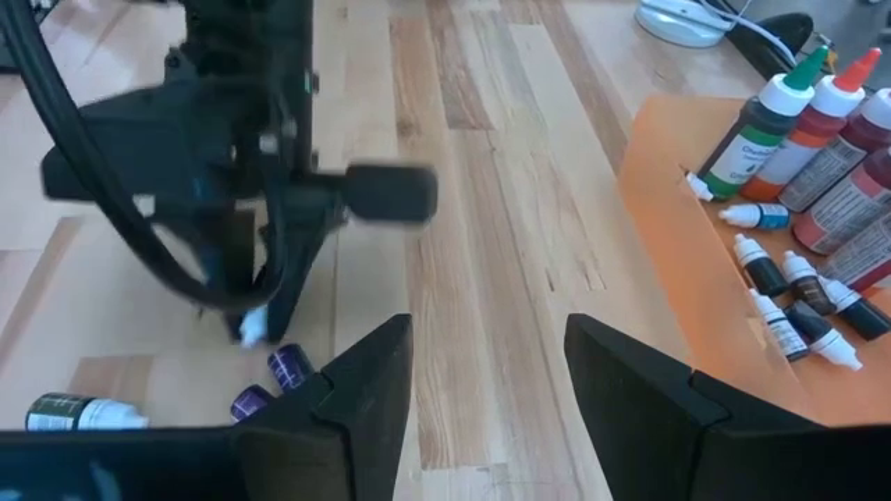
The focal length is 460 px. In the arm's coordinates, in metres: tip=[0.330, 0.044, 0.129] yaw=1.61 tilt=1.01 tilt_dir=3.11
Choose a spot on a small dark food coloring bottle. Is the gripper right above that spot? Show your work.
Small dark food coloring bottle: pixel (769, 280)
Where the gripper would land: (434, 466)
Offset right in the image: about 0.217 m
Offset up in the image: about 0.115 m
Image right, in the arm's axes = (cos(yaw), sin(yaw)) = (cos(1.61), sin(1.61)) = (-0.039, 0.999)
Image up, in the arm's axes = (-sin(yaw), cos(yaw)) = (-0.999, -0.039)
Move = offset right * image right + offset up * image up = 0.217 * (-0.039, 0.999) + 0.115 * (-0.999, -0.039) = (-0.123, 0.212) m
Target = tip + move = (0.330, 0.044) + (-0.123, 0.212) = (0.207, 0.256) m
Distance to move = sqrt((-0.123)^2 + 0.212^2) = 0.245 m
Lined up (within 0.02 m)? 0.245 >= 0.02, so no
